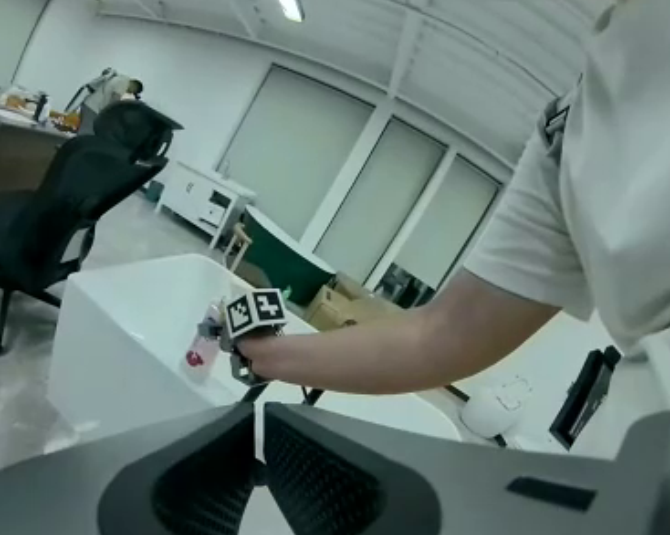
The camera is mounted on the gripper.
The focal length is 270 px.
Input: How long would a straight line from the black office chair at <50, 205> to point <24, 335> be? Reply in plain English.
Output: Measured point to point, the black office chair at <50, 205> and point <24, 335> are 68.9 centimeters apart.
